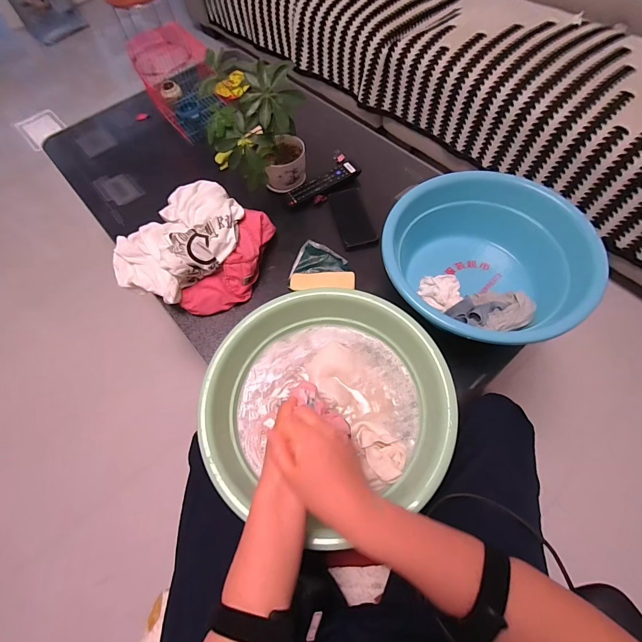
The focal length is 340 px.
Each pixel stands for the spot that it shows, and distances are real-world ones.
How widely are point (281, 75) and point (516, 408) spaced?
70.0cm

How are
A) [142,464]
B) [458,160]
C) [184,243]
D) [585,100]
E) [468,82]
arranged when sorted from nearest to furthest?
1. [184,243]
2. [585,100]
3. [468,82]
4. [458,160]
5. [142,464]

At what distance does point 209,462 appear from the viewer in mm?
456

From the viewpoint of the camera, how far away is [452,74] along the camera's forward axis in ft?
3.692

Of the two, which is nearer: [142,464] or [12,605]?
[12,605]

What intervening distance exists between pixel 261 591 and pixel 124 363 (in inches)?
69.02

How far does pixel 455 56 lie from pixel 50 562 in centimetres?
271.6

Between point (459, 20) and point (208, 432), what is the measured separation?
1536mm

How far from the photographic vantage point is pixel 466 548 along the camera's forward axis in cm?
30.1

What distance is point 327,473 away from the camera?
32.6cm

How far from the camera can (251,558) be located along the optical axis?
0.321 meters

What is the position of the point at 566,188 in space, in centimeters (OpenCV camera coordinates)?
(74.7, -40.3, 103.7)

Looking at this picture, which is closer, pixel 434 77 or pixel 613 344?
pixel 434 77

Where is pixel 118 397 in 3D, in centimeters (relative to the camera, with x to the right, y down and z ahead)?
(-112.1, 42.3, 188.8)

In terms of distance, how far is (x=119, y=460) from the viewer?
187.6 centimetres

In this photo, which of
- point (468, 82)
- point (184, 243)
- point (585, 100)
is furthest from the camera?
point (468, 82)

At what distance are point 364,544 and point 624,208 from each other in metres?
1.165

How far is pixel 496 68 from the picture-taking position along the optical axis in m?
1.060

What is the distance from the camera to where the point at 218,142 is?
65.0 centimetres

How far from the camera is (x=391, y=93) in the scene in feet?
4.289

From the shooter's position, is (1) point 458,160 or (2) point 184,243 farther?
(1) point 458,160

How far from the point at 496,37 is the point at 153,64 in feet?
5.360

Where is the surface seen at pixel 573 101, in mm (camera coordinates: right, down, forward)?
(710, -620, 961)
